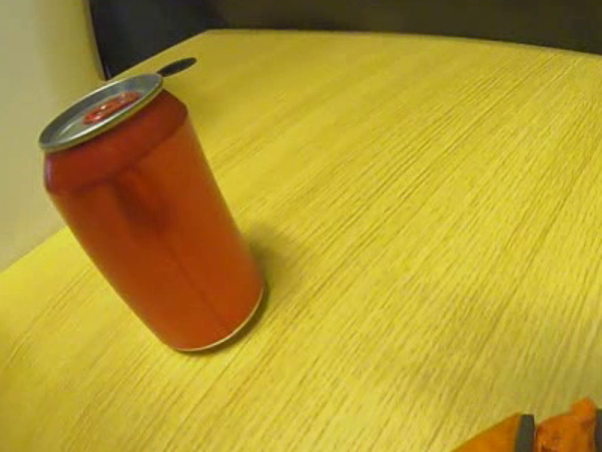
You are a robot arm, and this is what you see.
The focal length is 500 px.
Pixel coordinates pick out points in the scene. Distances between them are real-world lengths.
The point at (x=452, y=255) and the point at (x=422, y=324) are 4.5 cm apart.
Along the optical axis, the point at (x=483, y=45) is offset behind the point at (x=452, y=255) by 21.9 cm.
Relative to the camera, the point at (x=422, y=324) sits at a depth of 18.5 cm.
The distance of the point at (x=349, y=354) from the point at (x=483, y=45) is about 38.9 cm.
